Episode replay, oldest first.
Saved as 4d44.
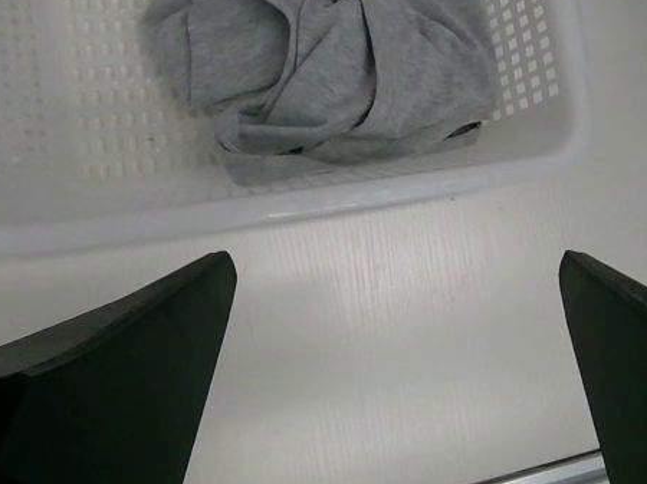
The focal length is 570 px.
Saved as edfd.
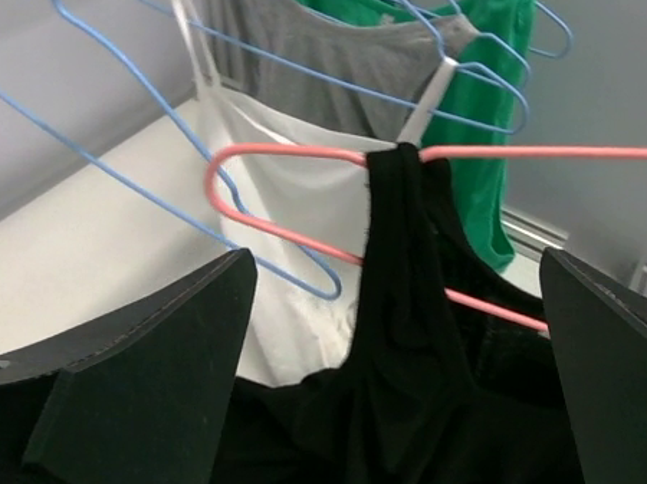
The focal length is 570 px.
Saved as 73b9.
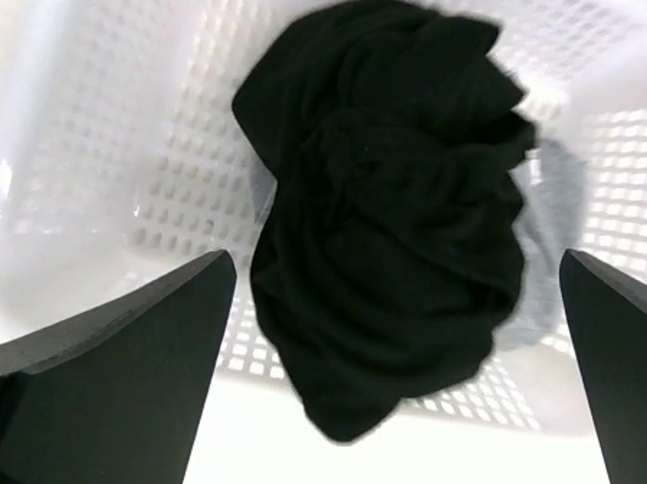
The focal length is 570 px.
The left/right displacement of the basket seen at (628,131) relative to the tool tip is 15 cm right.
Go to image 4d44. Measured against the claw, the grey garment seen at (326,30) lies left.
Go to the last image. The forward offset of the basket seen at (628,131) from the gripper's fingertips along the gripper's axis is 18 cm.
